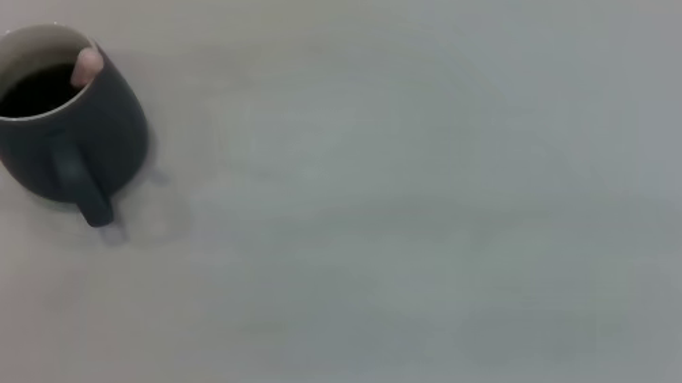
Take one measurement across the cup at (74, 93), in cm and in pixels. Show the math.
True size ~ 11.1 cm
Opposite edges: (74, 30), (74, 204)
Size in pixels = 204 - 30 = 174 px
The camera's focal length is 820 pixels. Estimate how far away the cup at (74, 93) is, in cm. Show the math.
Distance = focal length * true size / size in pixels = 820 * 11.1 / 174 = 52.3 cm
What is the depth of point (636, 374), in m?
0.493
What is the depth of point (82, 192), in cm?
50.6
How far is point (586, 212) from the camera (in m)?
0.549
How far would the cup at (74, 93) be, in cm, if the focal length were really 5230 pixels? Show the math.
Distance = focal length * true size / size in pixels = 5230 * 11.1 / 174 = 333.6 cm
